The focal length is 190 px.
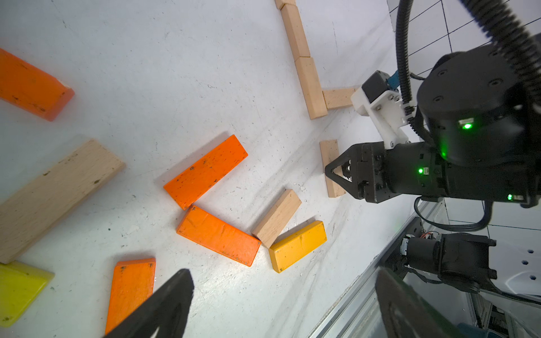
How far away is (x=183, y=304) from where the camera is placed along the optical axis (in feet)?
0.289

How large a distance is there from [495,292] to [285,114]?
1.431 ft

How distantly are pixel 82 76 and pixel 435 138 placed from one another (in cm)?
29.7

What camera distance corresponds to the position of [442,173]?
17.9 cm

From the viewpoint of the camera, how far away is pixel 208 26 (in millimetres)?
227

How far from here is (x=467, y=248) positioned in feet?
1.088

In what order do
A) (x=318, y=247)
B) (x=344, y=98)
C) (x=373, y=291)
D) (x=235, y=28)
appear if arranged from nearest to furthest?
(x=235, y=28)
(x=318, y=247)
(x=344, y=98)
(x=373, y=291)

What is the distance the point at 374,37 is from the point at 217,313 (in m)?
0.582

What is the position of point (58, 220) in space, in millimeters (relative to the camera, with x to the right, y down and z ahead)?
(-163, 35, 140)

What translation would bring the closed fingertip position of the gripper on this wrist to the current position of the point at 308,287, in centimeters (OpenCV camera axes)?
(4.5, 11.2, 18.2)

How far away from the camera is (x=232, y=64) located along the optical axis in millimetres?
241

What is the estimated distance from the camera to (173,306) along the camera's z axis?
8.1 centimetres

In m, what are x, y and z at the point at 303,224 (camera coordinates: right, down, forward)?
(0.039, 0.077, 0.283)

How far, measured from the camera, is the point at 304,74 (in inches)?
11.47

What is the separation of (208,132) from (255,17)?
0.175 m

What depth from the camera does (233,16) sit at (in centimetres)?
24.7

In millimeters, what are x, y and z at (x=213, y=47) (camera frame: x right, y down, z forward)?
(-78, -138, 229)

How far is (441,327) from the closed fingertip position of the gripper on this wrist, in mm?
63

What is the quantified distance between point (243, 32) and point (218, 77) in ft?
0.250

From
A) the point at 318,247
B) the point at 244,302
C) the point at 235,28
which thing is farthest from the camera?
the point at 318,247

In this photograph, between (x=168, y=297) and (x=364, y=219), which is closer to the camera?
(x=168, y=297)

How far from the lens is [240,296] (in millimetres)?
222

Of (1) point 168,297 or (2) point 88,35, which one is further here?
(2) point 88,35

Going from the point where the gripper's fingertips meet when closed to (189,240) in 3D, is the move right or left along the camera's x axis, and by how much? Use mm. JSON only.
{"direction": "left", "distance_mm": 92}

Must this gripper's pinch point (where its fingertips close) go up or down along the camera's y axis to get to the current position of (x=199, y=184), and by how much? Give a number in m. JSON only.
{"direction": "up", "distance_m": 0.036}

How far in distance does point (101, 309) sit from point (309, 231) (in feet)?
0.733

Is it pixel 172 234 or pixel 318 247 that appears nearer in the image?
pixel 172 234
